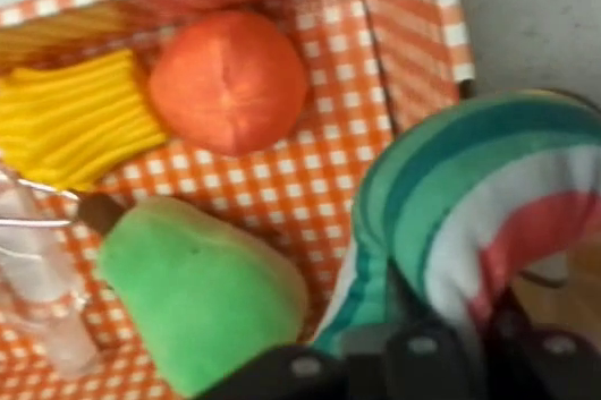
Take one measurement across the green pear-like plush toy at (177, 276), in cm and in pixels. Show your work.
Physical span ≈ 5.2 cm
Edges: (126, 307), (248, 234)
Span in pixels = √((248 − 126)² + (307 − 234)²) = 142 px
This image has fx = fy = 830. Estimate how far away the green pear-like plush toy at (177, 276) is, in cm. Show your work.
Distance from the camera = focal length × physical span ÷ span in pixels = 830 × 5.2 ÷ 142 = 30.4 cm
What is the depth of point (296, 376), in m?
0.117
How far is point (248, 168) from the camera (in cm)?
33.2
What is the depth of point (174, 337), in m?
0.295
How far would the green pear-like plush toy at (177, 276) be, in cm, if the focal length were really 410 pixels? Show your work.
Distance from the camera = focal length × physical span ÷ span in pixels = 410 × 5.2 ÷ 142 = 15.0 cm
